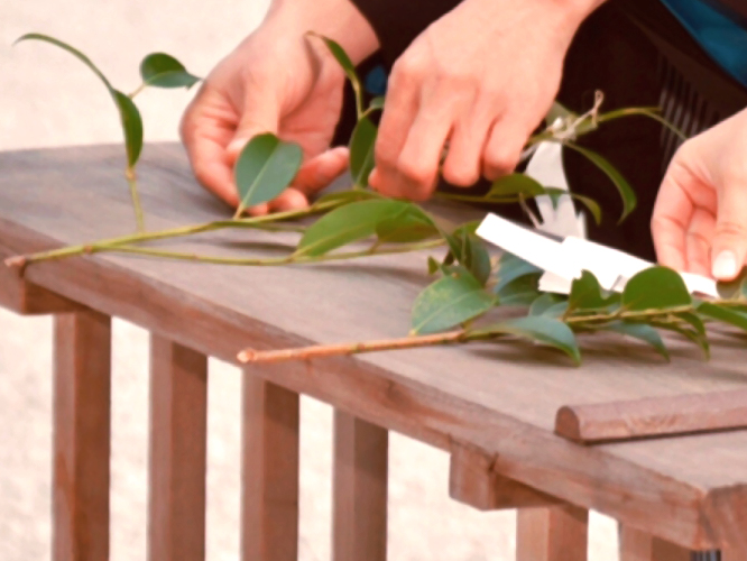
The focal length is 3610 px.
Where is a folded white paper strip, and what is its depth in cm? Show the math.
Location: (574, 258)
Opposite edges: (478, 235), (715, 293)
Span in pixels = √((715 − 478)² + (293 − 235)²) = 244 px
Physical span ≈ 14.9 cm
Depth = focal length × physical span / span in pixels = 3610 × 14.9 / 244 = 220.4 cm
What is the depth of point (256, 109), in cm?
251.8
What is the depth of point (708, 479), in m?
1.877
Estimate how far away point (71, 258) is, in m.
2.299
